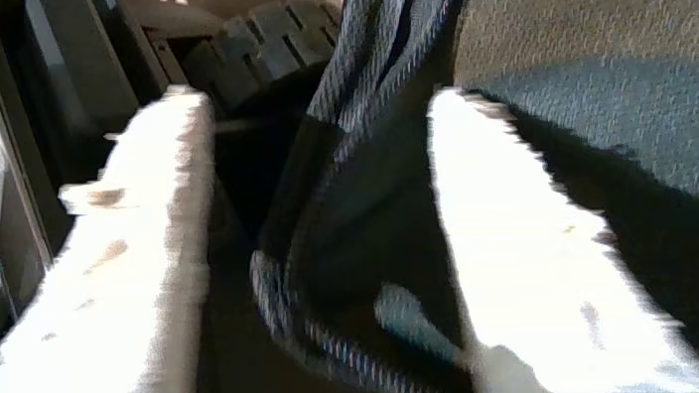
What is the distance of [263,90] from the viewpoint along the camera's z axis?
32.8 centimetres

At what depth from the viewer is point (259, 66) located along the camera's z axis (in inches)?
12.99

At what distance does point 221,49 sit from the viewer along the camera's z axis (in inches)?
13.16

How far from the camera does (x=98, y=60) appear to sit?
0.272 m

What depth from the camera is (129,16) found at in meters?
0.309

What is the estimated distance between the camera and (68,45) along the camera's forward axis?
267mm
